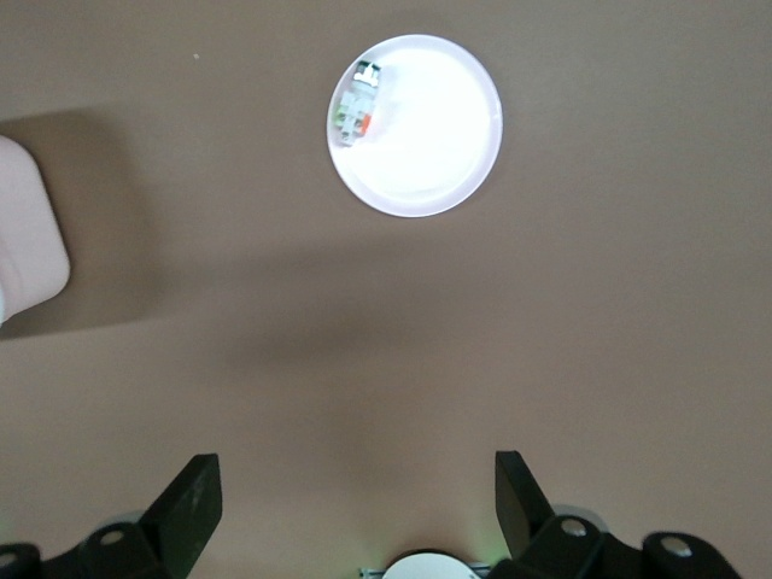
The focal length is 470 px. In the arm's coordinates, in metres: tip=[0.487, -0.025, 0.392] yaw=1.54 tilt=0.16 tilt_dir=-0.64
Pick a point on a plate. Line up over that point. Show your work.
Plate: pixel (427, 151)
Spot straight below the gripper: (408, 258)
Error right in the picture: about 0.022 m
Error up in the picture: about 0.120 m
Picture right, in the arm's axes = (cos(yaw), sin(yaw)) = (cos(1.54), sin(1.54)) = (0.031, 1.000)
Picture up, in the arm's axes = (-sin(yaw), cos(yaw)) = (-1.000, 0.031)
Move = error right * picture right + error up * picture up = 0.022 * (0.031, 1.000) + 0.120 * (-1.000, 0.031) = (-0.119, 0.026) m
Target = tip + move = (0.487, -0.025) + (-0.119, 0.026) = (0.368, 0.001) m
Length of the move = sqrt((-0.119)^2 + 0.026^2) = 0.122 m
Lined up before moving (within 0.02 m)? 0.122 >= 0.02, so no
